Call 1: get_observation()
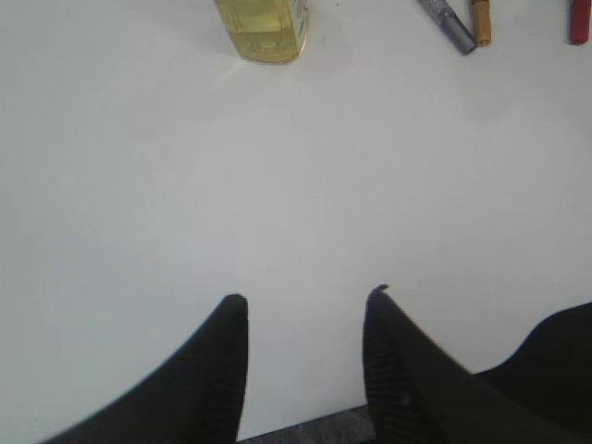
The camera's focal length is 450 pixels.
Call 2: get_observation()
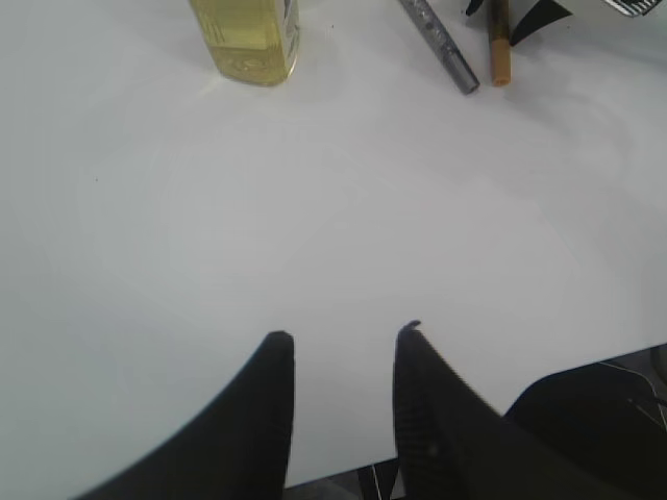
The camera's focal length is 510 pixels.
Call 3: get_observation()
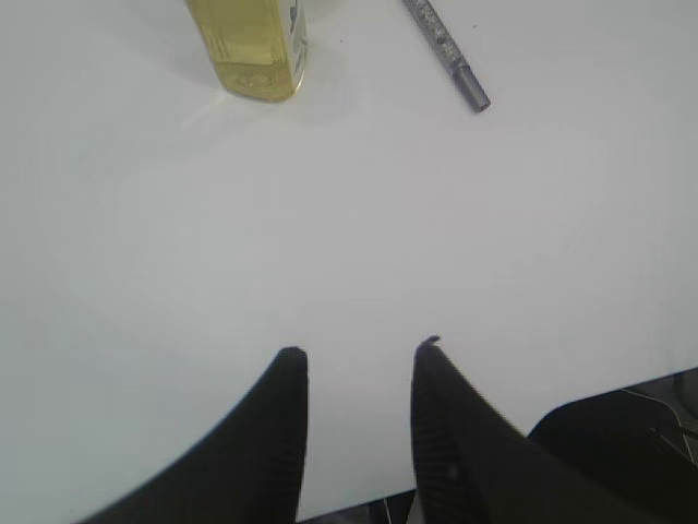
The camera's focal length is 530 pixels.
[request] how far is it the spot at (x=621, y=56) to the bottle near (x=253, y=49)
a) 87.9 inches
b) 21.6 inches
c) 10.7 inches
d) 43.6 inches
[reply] c
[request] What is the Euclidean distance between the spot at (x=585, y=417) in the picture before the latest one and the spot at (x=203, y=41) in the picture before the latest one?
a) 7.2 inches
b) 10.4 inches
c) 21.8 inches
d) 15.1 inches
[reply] d
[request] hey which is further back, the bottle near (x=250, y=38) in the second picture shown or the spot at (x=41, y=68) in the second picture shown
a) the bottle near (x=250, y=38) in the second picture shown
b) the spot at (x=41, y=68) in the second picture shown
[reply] b
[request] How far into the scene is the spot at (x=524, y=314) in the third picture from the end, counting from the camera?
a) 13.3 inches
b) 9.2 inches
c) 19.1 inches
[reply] a
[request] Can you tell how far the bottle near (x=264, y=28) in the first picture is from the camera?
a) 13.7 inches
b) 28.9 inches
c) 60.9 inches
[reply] a
